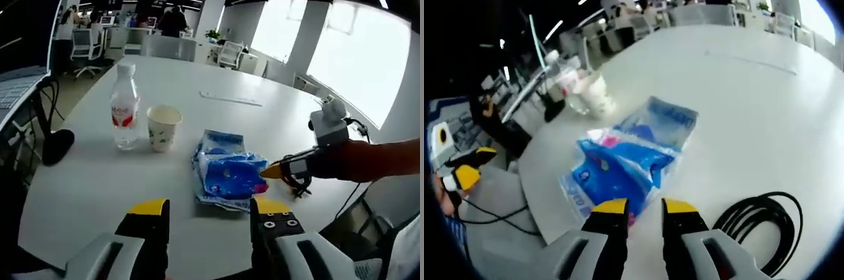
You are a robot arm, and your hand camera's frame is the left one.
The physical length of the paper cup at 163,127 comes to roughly 9.5 cm.
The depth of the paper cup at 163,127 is 28.7 cm.
